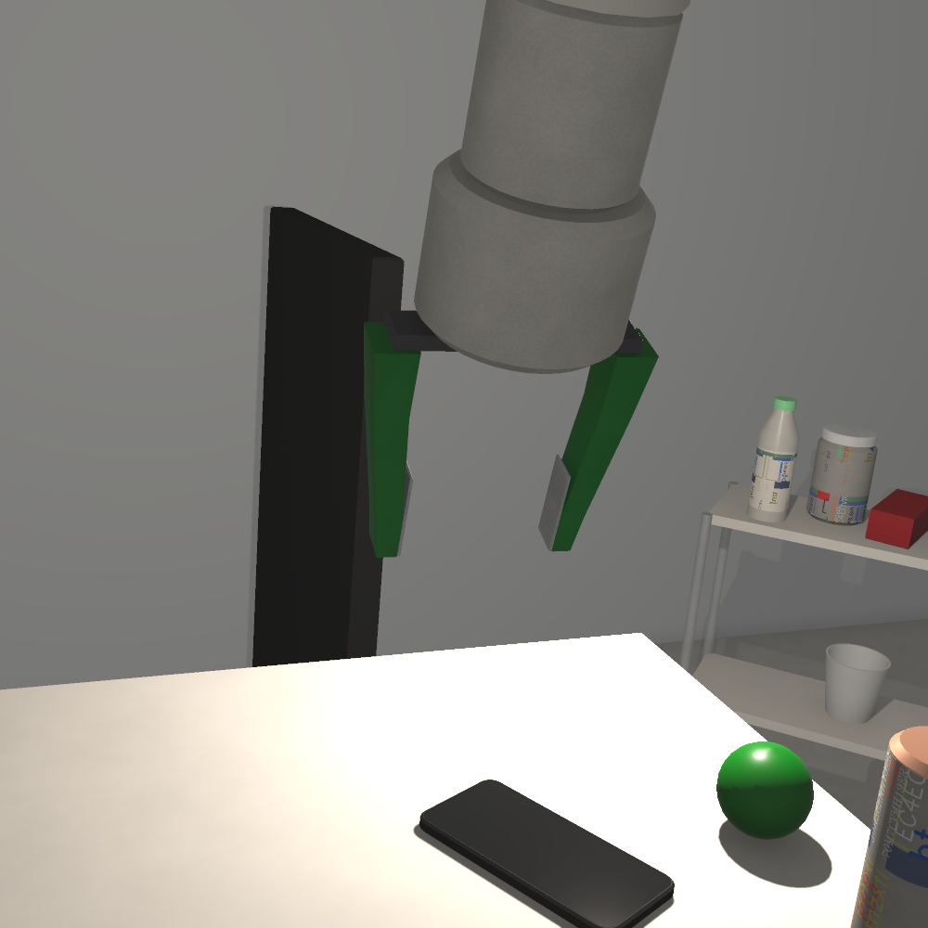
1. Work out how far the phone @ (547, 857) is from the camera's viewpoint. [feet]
About 2.2 ft.
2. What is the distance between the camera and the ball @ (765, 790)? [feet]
I'd estimate 2.3 ft.
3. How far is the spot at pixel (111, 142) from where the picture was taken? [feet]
I'd estimate 7.8 ft.
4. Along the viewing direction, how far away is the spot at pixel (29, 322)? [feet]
Depth: 8.0 ft.
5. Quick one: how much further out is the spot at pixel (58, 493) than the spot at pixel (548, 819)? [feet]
Just about 6.1 ft.
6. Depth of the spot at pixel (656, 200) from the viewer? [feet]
About 9.4 ft.
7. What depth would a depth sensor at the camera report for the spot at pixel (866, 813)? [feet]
Somewhere near 8.3 ft.
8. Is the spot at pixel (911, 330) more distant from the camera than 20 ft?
no
